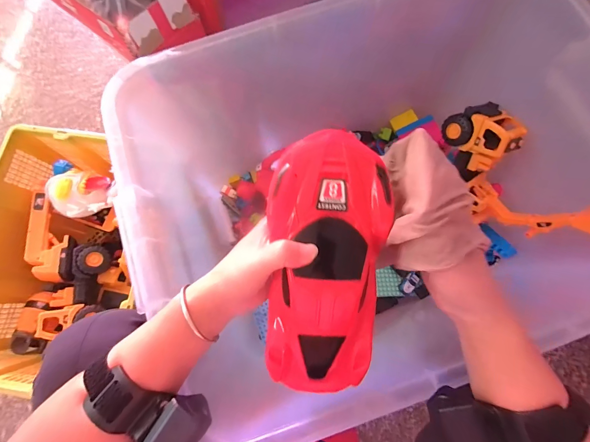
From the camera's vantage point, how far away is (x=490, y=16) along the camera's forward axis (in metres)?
0.525

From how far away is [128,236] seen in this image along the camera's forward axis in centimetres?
36.5

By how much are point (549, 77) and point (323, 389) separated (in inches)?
24.13

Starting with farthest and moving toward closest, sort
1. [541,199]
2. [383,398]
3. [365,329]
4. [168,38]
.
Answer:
1. [541,199]
2. [168,38]
3. [383,398]
4. [365,329]

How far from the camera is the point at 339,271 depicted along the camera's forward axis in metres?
0.260

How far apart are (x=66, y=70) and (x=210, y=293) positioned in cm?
115.3

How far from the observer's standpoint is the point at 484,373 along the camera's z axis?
9.25 inches

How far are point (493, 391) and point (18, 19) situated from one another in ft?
5.200

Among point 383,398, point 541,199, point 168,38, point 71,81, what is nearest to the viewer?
point 383,398

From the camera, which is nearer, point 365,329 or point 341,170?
point 341,170

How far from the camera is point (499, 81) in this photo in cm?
57.8

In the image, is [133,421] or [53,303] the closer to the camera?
[133,421]

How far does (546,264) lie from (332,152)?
2.042 ft

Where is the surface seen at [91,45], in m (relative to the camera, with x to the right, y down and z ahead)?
(-0.680, -0.585, 0.978)

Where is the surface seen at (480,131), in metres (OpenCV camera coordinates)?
(0.344, -0.166, 0.543)

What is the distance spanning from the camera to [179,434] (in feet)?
0.733

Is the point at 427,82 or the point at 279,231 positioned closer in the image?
the point at 279,231

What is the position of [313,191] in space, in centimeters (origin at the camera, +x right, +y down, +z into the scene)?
(1.4, -2.2, 22.1)

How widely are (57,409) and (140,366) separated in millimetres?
68

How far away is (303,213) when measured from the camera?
0.226m

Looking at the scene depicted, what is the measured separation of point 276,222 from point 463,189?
0.148 metres

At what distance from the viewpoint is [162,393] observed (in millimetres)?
243

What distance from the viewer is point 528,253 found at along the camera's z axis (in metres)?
0.619
